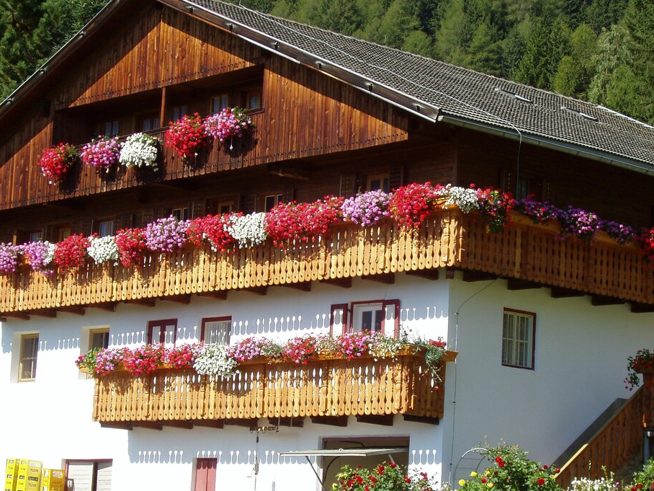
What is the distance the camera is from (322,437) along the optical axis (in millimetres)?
26182

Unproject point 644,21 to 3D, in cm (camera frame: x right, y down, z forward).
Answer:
(1732, -1223, 7621)

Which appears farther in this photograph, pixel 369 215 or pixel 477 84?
pixel 477 84

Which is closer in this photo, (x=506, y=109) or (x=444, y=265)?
(x=444, y=265)

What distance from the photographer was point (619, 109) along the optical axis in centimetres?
7506

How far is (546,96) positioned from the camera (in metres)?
34.4

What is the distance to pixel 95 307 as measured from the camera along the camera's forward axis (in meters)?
31.1

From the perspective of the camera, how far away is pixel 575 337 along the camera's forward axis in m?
26.8

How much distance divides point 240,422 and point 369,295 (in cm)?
379

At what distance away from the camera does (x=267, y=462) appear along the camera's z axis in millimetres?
27045

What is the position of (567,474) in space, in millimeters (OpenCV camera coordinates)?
(4089, 3886, 23624)

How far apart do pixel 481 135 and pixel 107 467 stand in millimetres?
11534

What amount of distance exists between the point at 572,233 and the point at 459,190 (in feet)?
9.46

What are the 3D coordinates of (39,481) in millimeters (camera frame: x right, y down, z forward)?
(-6401, 5269, 31123)

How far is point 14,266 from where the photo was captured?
32.1m

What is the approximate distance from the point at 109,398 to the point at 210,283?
139 inches

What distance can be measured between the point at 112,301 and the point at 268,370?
5.25 m

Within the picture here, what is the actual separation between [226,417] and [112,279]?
4.94m

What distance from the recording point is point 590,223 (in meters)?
25.4

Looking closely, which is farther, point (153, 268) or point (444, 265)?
point (153, 268)

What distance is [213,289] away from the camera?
90.8 feet
